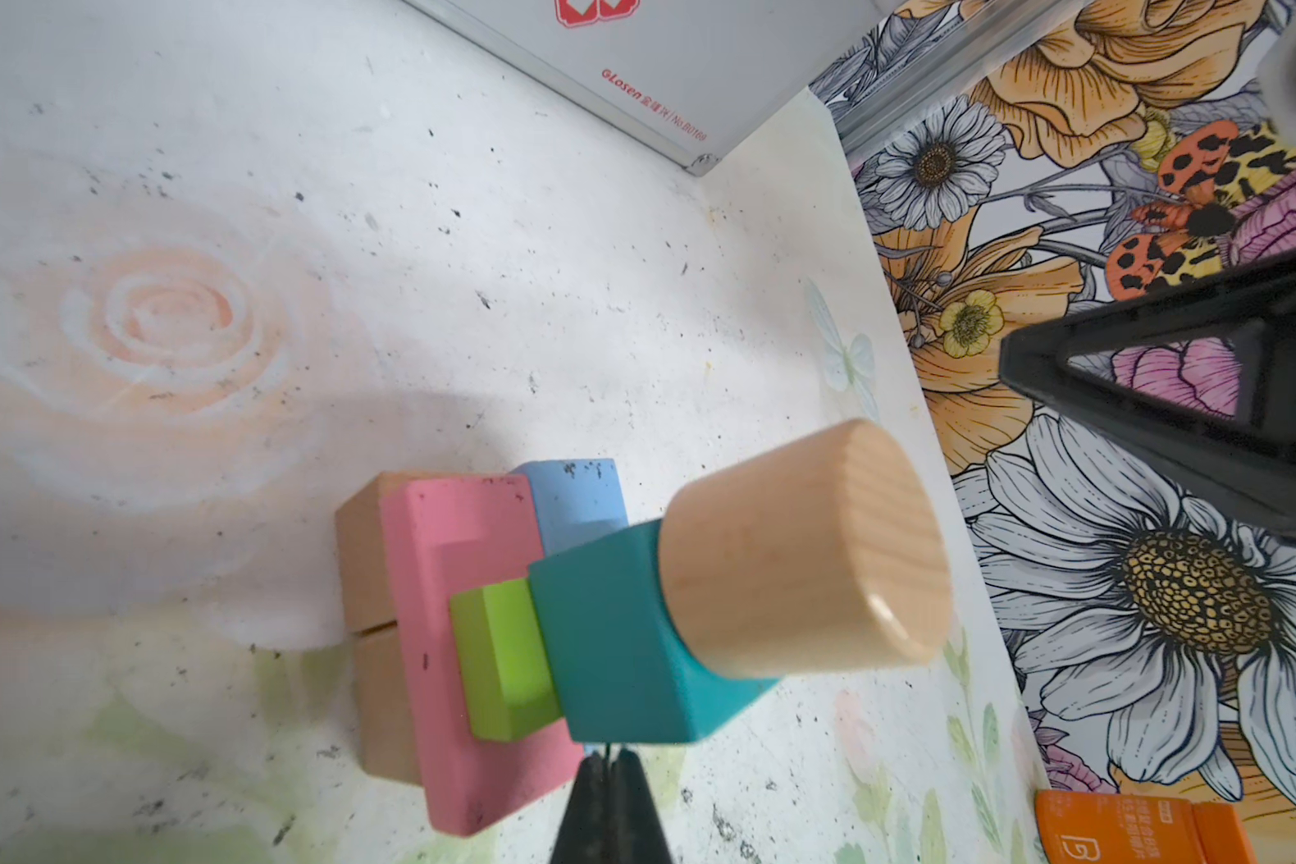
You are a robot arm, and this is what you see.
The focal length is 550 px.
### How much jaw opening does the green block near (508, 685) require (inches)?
0.6 in

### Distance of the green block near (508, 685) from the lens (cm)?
9.3 cm

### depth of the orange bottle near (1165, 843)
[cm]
36.6 cm

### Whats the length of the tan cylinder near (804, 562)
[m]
0.038 m

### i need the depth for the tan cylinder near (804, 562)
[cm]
6.3 cm

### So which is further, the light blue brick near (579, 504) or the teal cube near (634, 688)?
The light blue brick

